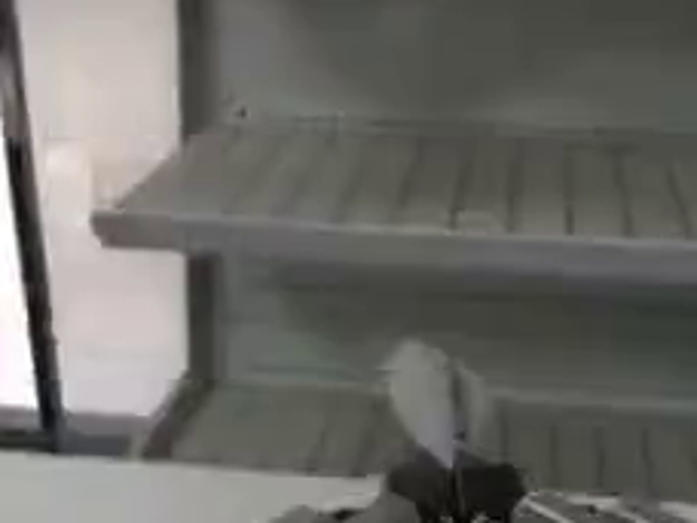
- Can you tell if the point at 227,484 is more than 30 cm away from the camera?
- Yes
